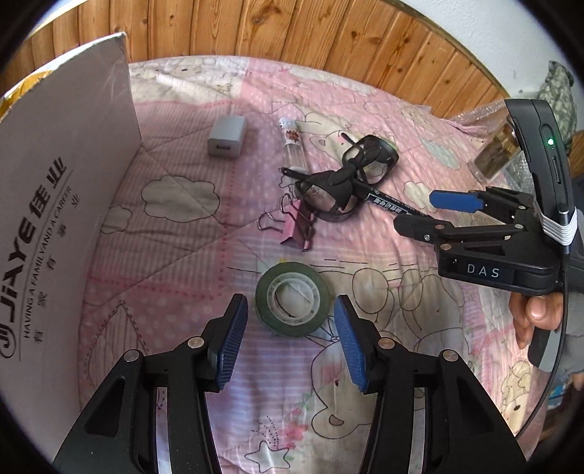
camera to pixel (317,199) distance pls
A rough figure will do.
about 17 centimeters

Pixel (166,206) is how far from pixel (449,237)? A rough figure will do.
about 20 centimeters

I want to know how far pixel (212,85) is from the camera. A rough figure will do.
about 25 centimeters

